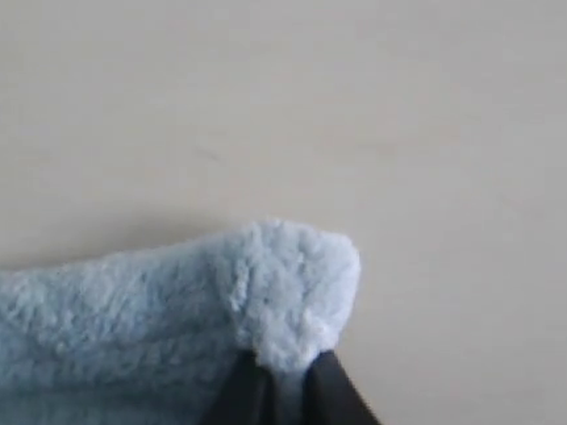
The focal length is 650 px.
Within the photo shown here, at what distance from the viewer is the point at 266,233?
11.7 centimetres

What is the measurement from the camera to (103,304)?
0.114 m

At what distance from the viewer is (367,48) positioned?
0.406 ft

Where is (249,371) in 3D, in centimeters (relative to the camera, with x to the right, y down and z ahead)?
(-0.6, 2.6, 10.5)

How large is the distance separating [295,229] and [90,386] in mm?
46

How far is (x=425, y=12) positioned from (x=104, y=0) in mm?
60

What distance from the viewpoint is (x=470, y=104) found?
0.413 ft

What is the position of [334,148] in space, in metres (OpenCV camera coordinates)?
(0.010, -0.012, 0.123)

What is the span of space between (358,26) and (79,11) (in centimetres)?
5.1

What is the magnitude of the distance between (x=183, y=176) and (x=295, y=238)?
24 millimetres

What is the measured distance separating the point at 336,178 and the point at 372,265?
0.059 ft

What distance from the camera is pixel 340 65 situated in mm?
123

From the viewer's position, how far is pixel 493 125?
126 millimetres

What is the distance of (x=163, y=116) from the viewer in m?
0.120

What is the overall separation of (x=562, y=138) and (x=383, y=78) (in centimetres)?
3.7

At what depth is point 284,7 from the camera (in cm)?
12.2

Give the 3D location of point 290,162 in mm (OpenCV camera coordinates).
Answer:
(1, -9, 122)

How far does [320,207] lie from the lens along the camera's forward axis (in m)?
0.122
